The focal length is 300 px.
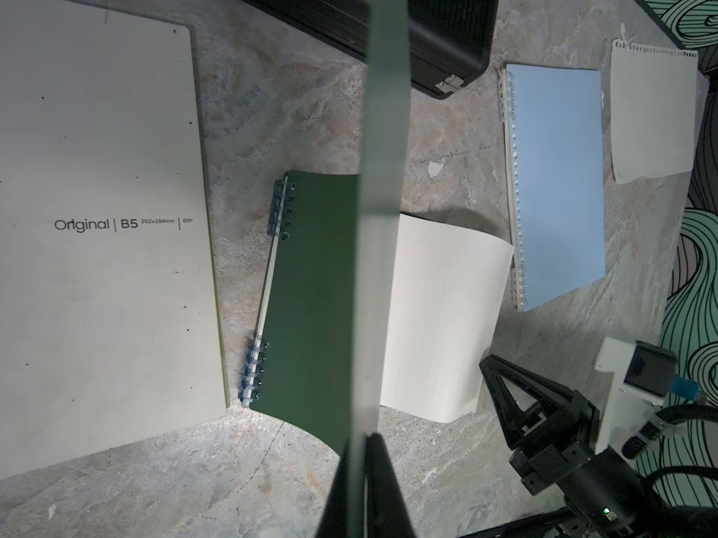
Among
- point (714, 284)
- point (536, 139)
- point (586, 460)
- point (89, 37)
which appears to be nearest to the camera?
point (89, 37)

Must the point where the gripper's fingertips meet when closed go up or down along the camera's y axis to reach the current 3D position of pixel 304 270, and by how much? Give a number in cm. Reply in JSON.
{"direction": "up", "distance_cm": 5.1}

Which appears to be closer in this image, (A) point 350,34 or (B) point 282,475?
(A) point 350,34

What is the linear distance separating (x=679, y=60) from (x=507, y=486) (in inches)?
26.24

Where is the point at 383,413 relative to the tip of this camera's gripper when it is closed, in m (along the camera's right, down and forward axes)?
(0.023, 0.085, 0.207)

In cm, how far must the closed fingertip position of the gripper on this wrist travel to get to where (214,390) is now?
18.8

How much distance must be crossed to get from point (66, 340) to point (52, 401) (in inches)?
1.51

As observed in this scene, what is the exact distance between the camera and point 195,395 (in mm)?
233

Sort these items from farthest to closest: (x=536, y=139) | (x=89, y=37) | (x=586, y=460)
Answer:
(x=536, y=139)
(x=586, y=460)
(x=89, y=37)

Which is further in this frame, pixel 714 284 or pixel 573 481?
pixel 714 284

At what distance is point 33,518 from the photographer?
0.661 ft

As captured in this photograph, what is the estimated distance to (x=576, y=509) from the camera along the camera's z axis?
257 mm

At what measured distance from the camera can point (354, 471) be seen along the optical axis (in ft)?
0.246

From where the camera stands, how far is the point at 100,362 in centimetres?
20.9

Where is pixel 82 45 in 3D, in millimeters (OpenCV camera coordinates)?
(-173, -131, 194)

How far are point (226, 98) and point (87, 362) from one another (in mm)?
199

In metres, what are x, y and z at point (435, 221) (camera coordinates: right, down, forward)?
(0.080, -0.046, 0.312)

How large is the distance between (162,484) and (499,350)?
35.2cm

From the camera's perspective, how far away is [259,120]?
238 mm

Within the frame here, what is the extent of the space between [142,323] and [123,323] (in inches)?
0.45

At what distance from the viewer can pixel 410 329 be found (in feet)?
0.993

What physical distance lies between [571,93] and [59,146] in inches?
20.07

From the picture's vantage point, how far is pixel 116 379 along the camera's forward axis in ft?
0.698

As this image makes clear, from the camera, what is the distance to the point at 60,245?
0.196 meters

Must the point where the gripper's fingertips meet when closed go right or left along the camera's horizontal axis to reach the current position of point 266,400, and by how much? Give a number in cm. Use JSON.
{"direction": "left", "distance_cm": 7.8}

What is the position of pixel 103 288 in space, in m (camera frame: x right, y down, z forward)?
(-0.172, 0.013, 0.206)
